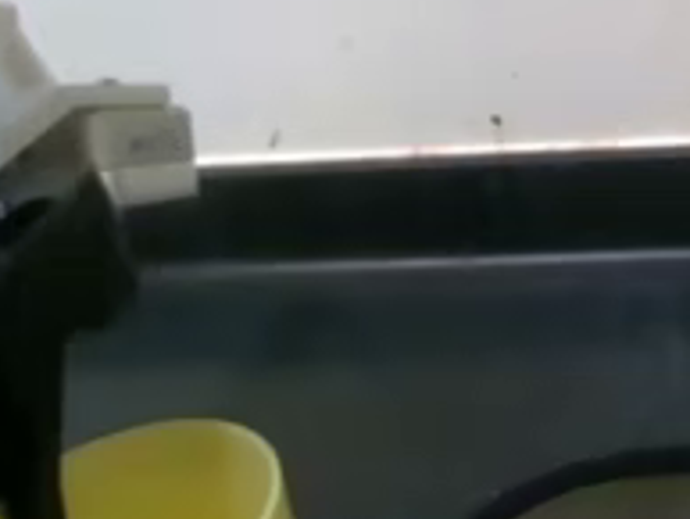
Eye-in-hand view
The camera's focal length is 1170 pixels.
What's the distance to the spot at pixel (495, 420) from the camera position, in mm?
393 mm
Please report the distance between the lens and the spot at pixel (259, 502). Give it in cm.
25.1 cm
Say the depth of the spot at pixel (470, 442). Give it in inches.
15.2 in
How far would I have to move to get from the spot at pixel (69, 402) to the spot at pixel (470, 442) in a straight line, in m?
0.159 m
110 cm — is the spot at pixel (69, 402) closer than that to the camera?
Yes
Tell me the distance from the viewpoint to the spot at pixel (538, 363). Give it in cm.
41.8 cm
